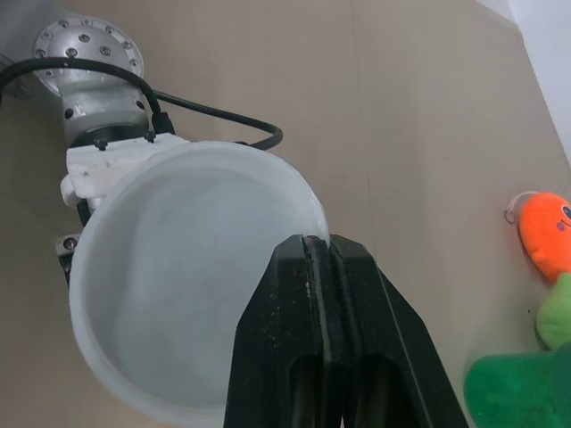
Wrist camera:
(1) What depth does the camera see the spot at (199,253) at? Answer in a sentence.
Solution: The distance from the camera to the spot at (199,253) is 4.1 inches.
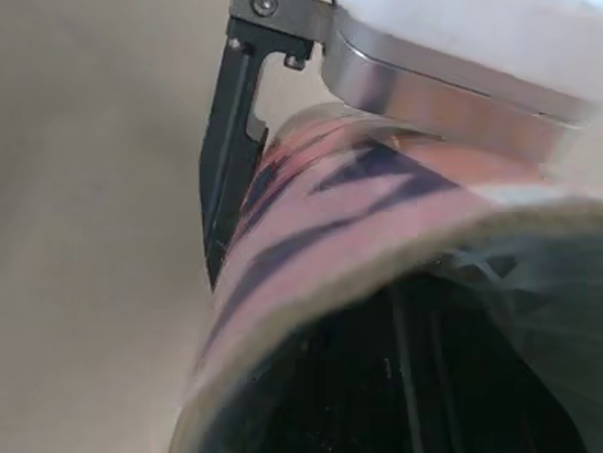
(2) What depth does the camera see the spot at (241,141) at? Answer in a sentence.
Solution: The distance from the camera to the spot at (241,141) is 5.2 inches.
